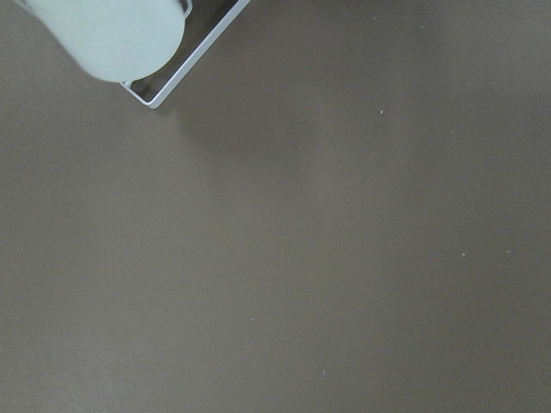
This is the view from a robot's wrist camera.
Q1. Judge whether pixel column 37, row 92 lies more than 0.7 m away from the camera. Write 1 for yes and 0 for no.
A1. 0

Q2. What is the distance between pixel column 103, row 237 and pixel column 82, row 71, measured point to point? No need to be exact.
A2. approx. 0.14 m

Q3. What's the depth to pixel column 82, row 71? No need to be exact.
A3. approx. 0.33 m

